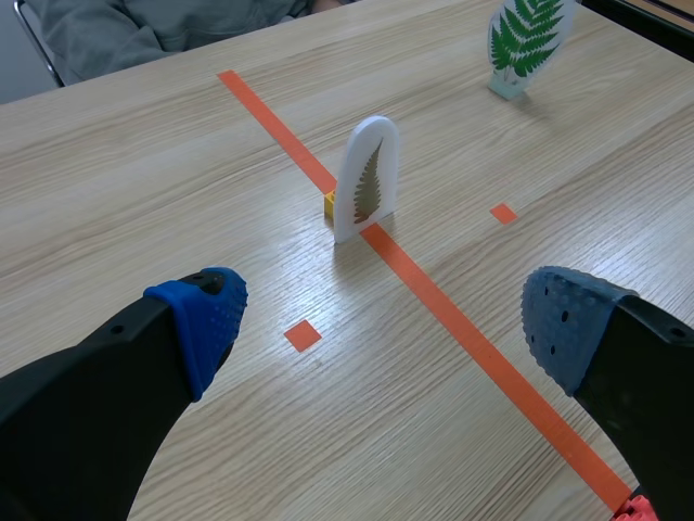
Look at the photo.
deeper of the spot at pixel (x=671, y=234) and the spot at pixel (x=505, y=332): spot at pixel (x=671, y=234)
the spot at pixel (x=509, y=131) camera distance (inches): 17.5
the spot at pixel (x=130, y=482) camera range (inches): 3.1
